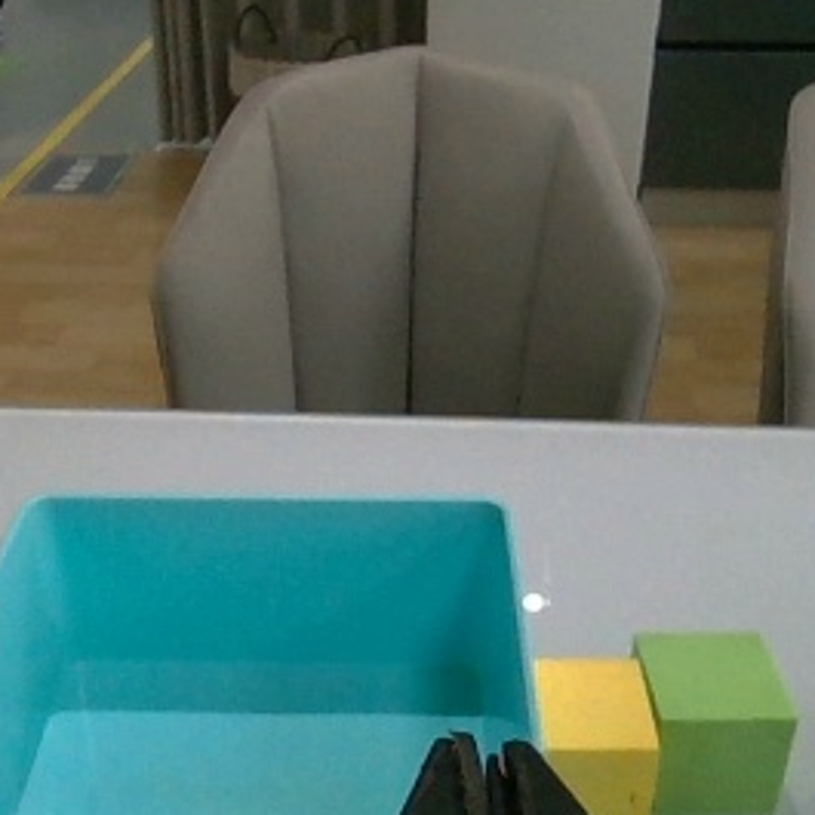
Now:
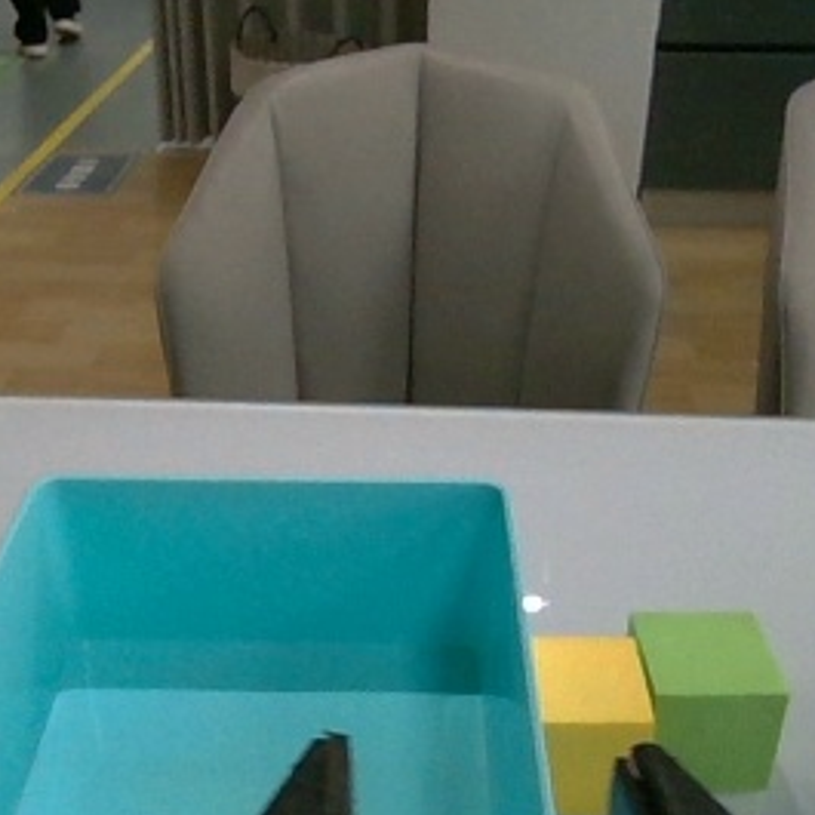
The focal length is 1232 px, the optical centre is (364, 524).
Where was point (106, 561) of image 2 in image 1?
[99, 580]
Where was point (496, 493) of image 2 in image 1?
[496, 511]
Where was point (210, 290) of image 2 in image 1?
[207, 298]
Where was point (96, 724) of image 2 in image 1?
[89, 748]
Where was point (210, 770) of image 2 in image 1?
[206, 795]
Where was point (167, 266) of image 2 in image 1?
[164, 271]
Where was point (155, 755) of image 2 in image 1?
[149, 779]
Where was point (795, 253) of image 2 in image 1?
[799, 259]
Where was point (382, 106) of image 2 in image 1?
[380, 109]
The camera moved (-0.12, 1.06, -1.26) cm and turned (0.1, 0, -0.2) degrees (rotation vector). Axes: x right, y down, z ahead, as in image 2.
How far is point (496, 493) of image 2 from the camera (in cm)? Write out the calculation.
In image 1: (496, 511)
Lens distortion: small
With the camera's turn undone = (496, 511) rotated by (-0.1, 0, 0.2) degrees = (496, 514)
Parallax in y = 514 - 493 = 21 px
Pixels from centre = 514 - 524 = -10 px
Depth = (focal length · move down - pixels from centre · move ahead) / parallax = (1232 · 1.06 - (-10) · (-1.26)) / 21 = (1305.92 - 12.6) / 21 = 1293.32 / 21 = 61.6 cm
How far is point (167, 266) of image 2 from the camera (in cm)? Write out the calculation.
In image 1: (164, 271)
Lens distortion: small
With the camera's turn undone = (164, 271) rotated by (-0.1, 0, 0.2) degrees = (165, 273)
Parallax in y = 273 - 266 = 7 px, too small to triangulate
Depth by eye ≈ 98.0 cm
